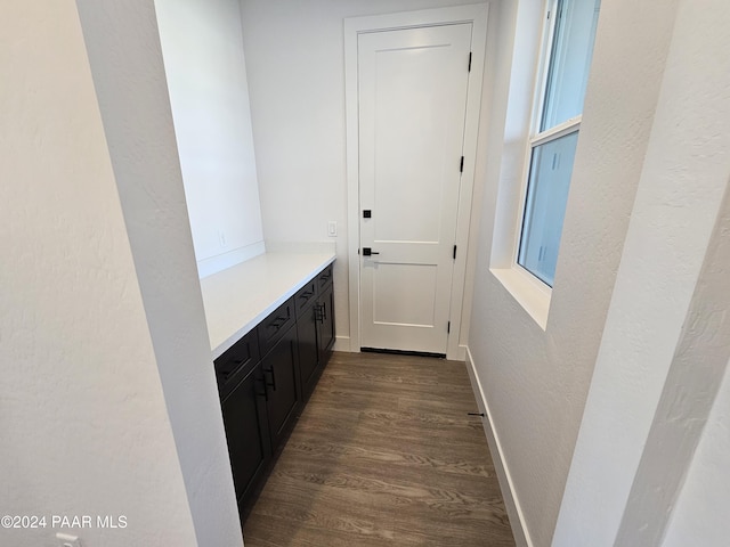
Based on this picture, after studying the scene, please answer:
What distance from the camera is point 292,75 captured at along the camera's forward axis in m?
2.22

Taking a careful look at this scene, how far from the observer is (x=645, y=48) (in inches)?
24.8

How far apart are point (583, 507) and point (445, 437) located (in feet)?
3.88

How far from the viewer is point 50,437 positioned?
774 millimetres

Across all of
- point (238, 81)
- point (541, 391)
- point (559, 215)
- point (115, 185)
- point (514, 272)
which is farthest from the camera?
point (238, 81)

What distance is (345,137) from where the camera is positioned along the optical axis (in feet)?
7.47

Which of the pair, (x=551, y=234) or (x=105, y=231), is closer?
(x=105, y=231)

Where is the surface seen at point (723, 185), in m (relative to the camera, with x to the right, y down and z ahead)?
(0.49, -0.12, 0.41)

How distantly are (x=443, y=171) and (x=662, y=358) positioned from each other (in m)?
1.97

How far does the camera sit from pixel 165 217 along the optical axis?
2.02 feet

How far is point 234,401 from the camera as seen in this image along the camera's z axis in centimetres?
115

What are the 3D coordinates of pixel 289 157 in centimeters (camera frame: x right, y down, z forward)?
(-61, -93, 238)

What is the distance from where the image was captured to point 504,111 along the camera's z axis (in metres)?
1.73

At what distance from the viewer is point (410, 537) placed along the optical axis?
4.15 ft

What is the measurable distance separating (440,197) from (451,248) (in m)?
0.41

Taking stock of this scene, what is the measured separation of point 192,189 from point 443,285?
1.91 meters

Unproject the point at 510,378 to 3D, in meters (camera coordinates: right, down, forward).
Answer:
(0.71, 0.52, 1.45)

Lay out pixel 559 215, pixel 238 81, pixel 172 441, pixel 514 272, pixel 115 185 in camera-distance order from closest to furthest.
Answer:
pixel 115 185 → pixel 172 441 → pixel 559 215 → pixel 514 272 → pixel 238 81

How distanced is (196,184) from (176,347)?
1.45m

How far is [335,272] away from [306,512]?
163 centimetres

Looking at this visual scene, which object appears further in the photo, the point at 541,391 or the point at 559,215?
the point at 559,215

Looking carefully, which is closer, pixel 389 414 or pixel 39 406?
pixel 39 406

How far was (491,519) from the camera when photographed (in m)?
1.33
